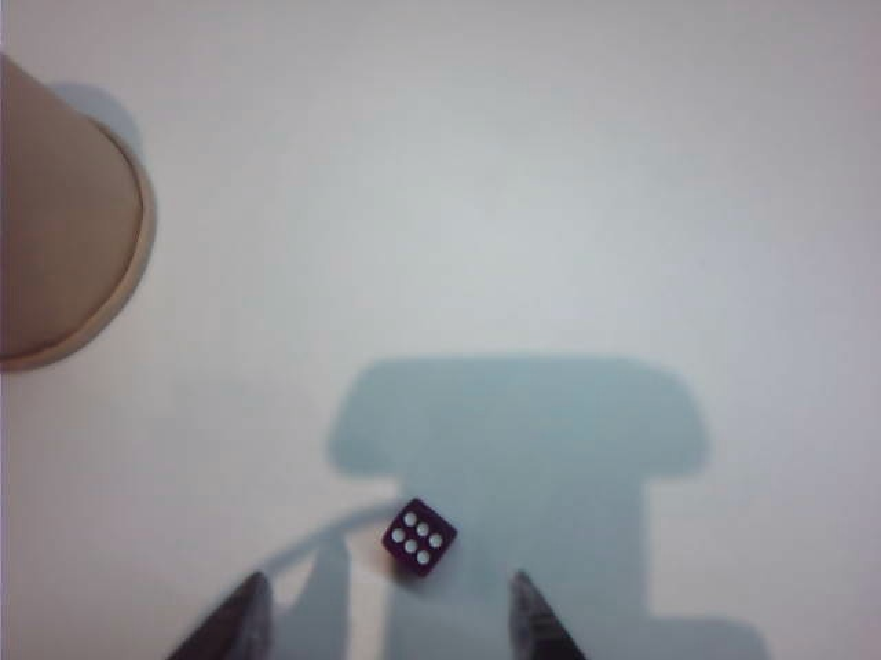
Q1. Is the gripper's aim off the six-showing purple die at (417, 536) by no more than 5 cm?
A1. yes

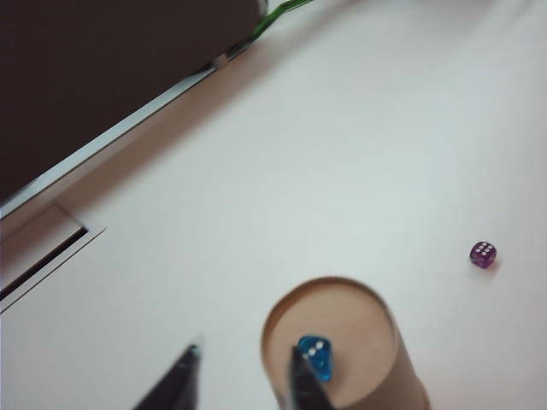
Q2. Is the gripper's aim off the paper cup at (338, 309) by no more than 3 cm?
A2. no

